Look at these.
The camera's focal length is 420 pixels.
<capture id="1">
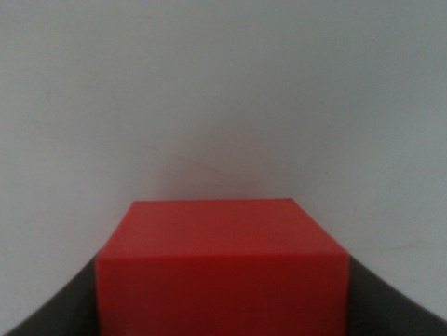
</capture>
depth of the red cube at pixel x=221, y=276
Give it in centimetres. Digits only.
9

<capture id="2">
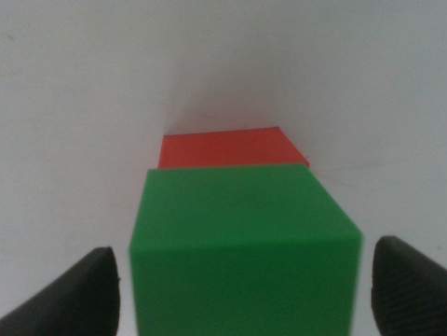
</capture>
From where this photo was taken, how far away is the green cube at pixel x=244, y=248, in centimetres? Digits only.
8

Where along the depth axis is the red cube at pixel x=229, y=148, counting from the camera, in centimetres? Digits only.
15

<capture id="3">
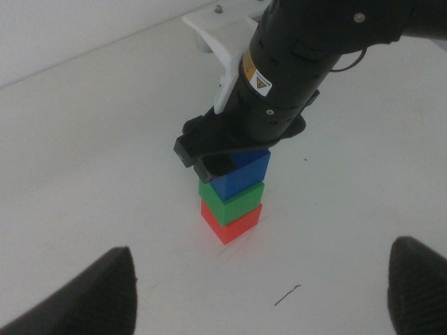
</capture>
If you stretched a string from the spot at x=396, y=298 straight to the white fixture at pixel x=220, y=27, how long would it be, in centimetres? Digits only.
23

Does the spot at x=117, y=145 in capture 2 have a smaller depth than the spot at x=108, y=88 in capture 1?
Nope.

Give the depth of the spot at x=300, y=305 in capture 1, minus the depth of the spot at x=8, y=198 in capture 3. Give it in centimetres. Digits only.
-45

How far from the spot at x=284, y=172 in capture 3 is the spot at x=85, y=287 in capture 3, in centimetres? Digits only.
50

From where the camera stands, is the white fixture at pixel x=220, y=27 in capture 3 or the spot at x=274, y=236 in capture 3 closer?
white fixture at pixel x=220, y=27 in capture 3

